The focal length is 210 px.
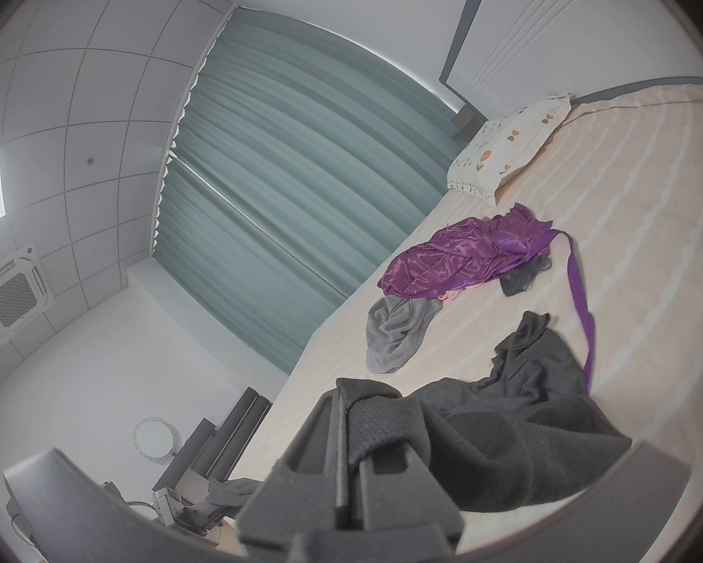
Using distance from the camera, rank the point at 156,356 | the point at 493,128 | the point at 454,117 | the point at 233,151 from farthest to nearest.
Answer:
the point at 156,356 → the point at 233,151 → the point at 454,117 → the point at 493,128

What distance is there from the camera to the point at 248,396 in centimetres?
230.5

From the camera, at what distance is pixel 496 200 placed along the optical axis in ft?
1.772

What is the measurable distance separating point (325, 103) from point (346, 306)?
149.3cm

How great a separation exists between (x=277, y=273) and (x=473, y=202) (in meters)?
1.795

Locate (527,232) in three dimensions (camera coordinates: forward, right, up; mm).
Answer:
(326, 327, 90)

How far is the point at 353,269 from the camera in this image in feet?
6.042

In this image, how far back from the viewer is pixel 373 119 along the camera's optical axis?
1.287 meters

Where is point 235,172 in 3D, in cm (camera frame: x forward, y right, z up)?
(165.0, -104.9, 99.4)

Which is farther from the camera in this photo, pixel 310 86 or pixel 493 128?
pixel 310 86

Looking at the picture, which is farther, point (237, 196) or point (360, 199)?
point (237, 196)

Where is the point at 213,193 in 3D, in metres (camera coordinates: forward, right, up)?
(1.788, -1.368, 0.880)

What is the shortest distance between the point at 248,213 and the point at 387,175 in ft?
4.202

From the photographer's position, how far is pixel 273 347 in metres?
2.583

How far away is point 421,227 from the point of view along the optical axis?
3.762 ft

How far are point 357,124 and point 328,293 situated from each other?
1.434 m

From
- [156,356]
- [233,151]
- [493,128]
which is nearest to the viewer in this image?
[493,128]

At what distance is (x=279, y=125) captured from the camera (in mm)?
1408

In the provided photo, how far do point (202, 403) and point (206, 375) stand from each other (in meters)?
0.377

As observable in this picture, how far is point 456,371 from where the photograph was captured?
30.6cm

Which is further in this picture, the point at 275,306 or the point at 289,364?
the point at 289,364

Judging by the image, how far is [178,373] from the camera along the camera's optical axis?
2088 millimetres

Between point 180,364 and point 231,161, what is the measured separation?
2.504 m
